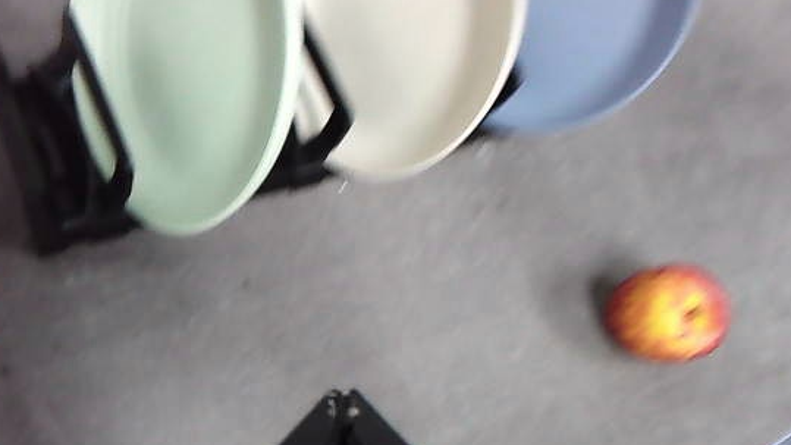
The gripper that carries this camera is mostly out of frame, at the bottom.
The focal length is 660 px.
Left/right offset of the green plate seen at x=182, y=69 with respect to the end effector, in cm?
left 9.1
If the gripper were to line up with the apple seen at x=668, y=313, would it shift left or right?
right
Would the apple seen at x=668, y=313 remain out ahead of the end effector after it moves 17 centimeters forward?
Yes
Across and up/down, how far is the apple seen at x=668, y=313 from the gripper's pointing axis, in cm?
right 22.0, down 11.1
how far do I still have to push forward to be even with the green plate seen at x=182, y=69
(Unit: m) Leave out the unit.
0.290
